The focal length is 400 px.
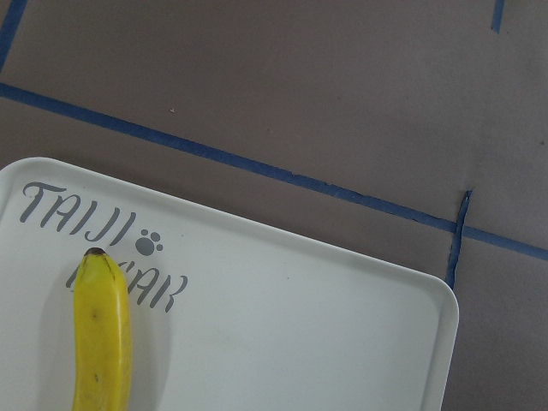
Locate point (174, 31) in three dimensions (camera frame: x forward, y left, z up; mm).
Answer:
(321, 81, 142)

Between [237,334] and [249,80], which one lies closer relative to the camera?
[237,334]

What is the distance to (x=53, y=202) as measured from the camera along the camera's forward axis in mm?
286

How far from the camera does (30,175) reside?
282 millimetres

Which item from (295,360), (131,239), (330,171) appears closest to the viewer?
(131,239)

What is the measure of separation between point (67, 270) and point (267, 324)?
0.506ft

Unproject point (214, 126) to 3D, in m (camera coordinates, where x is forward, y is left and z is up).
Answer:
(0.322, 0.048, 0.066)

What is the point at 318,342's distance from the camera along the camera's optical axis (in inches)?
12.82

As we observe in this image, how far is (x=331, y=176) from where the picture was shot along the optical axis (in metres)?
0.343

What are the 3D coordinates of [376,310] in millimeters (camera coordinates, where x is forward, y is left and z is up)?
(340, -87, -87)

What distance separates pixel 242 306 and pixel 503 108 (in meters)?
0.317

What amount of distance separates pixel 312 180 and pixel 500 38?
0.253m

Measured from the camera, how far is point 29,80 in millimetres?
291

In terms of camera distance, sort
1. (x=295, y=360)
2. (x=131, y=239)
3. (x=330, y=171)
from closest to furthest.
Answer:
(x=131, y=239) < (x=295, y=360) < (x=330, y=171)

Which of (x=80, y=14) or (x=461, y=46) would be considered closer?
(x=80, y=14)

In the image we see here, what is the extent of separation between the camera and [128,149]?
30.4 centimetres

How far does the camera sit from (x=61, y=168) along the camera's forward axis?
0.284m

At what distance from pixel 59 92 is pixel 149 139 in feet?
0.236

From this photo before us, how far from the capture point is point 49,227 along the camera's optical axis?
284mm

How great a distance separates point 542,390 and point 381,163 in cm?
26.9

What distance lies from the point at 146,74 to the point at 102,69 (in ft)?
0.107

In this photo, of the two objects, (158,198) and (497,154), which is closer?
(158,198)

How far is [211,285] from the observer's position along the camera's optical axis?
1.013 ft
